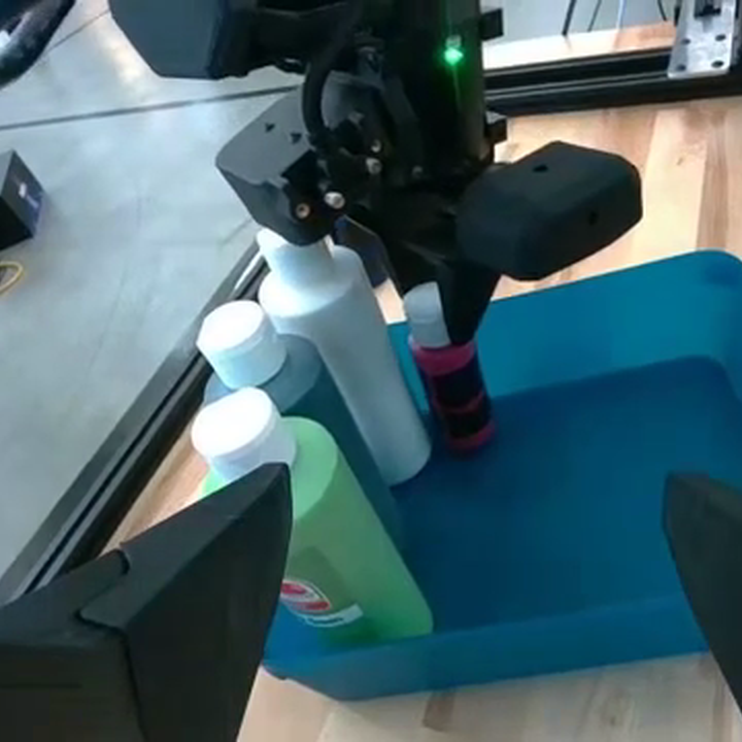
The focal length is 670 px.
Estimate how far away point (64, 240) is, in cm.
284.9
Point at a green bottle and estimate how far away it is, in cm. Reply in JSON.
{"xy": [351, 594], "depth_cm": 25.0}
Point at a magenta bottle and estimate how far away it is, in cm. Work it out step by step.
Location: (446, 361)
Opposite edges: (421, 376), (476, 358)
Size in the image = sqrt((476 - 421)^2 + (376 - 358)^2) = 58 px
Actual size: about 3.0 cm
Distance from the camera = focal length * actual size / size in the image = 670 * 3.0 / 58 = 34.7 cm
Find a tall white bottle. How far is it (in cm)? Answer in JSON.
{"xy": [318, 299], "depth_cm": 28.9}
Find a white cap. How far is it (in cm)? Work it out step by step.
Location: (240, 433)
Opposite edges: (205, 456), (281, 418)
Size in the image = sqrt((281 - 205)^2 + (456 - 418)^2) = 85 px
Actual size: about 2.5 cm
Distance from the camera = focal length * actual size / size in the image = 670 * 2.5 / 85 = 19.7 cm
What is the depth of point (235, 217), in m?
2.583
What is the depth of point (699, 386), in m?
0.373
